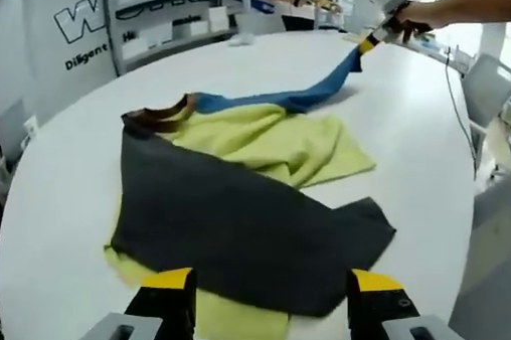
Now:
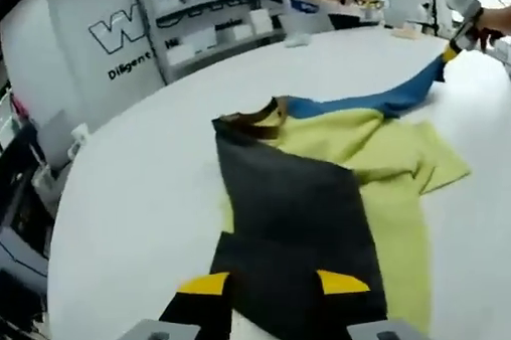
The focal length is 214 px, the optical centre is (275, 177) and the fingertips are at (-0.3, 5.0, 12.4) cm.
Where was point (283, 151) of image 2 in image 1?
[174, 144]
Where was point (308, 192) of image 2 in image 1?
[180, 182]
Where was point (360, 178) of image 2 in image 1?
[238, 170]
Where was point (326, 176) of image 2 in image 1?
[203, 167]
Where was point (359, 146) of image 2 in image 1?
[249, 139]
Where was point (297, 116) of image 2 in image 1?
[203, 111]
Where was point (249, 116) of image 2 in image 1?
[160, 111]
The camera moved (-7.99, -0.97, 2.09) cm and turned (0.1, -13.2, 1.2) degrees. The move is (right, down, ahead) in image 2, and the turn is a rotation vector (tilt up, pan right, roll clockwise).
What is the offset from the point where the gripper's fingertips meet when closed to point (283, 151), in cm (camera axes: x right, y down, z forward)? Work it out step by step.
Match in image 1: (174, 144)
Lens distortion: too large to triangulate
Depth ≈ 25.7 cm
Right of the camera = (x − centre x) × depth ÷ focal length = (283 − 275) × 25.7 ÷ 214 = 1.0 cm
Down from the camera = (y − centre y) × depth ÷ focal length = (151 − 177) × 25.7 ÷ 214 = -3.1 cm
Offset = (right, down, depth) − fingertips = (1.0, -3.1, 25.7) − (-0.3, 5.0, 12.4) = (1.3, -8.1, 13.3) cm
Is that point where the fingertips would close? no
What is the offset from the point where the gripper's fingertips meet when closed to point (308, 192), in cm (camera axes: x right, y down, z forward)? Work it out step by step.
Match in image 1: (180, 182)
Lens distortion: too large to triangulate
Depth ≈ 20.1 cm
Right of the camera = (x − centre x) × depth ÷ focal length = (308 − 275) × 20.1 ÷ 214 = 3.1 cm
Down from the camera = (y − centre y) × depth ÷ focal length = (192 − 177) × 20.1 ÷ 214 = 1.4 cm
Offset = (right, down, depth) − fingertips = (3.1, 1.4, 20.1) − (-0.3, 5.0, 12.4) = (3.4, -3.6, 7.7) cm
Is that point where the fingertips would close? no
